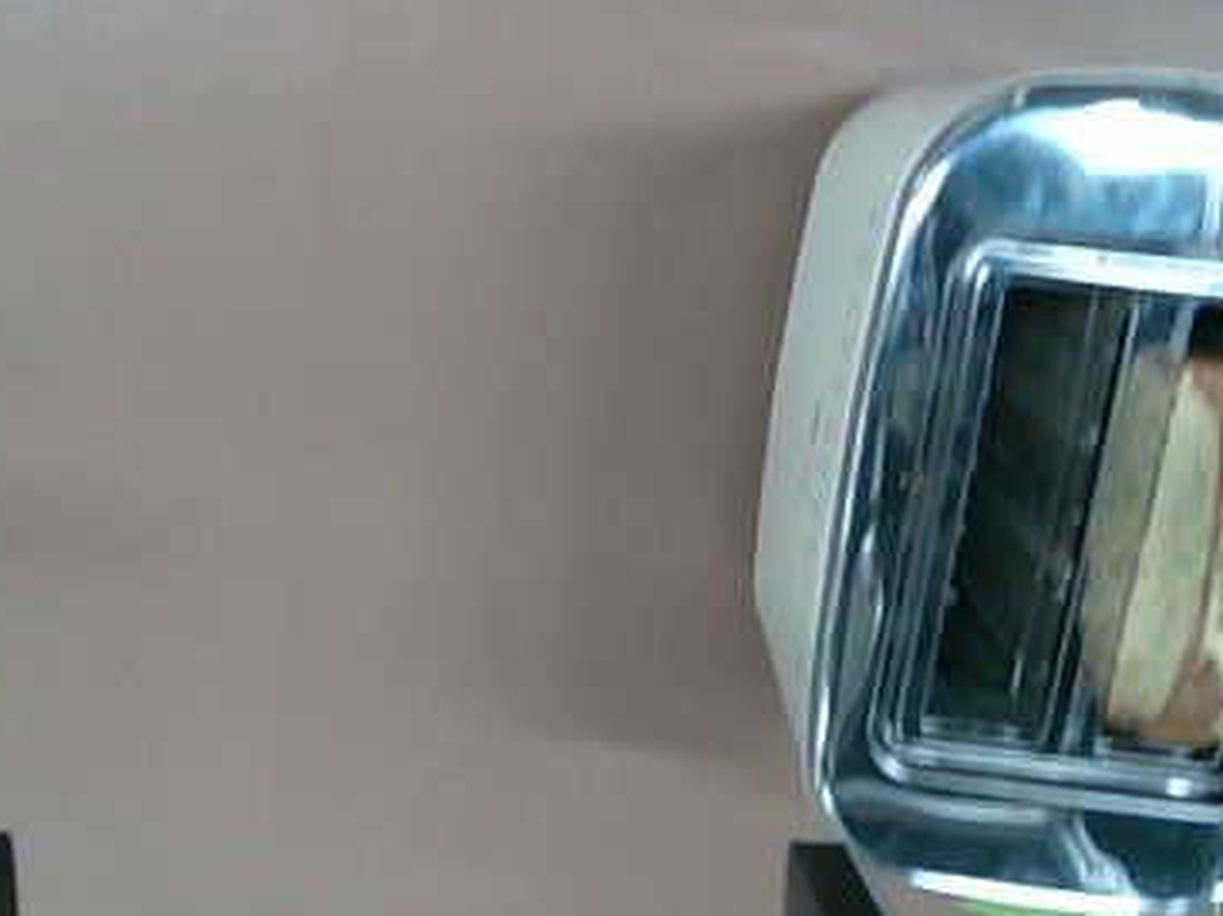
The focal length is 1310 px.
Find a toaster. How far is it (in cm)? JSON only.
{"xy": [1019, 240], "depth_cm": 35.6}
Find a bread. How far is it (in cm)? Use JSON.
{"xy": [1201, 473], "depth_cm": 33.5}
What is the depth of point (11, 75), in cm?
54.7
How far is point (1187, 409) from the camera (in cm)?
34.4
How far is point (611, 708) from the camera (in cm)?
58.8
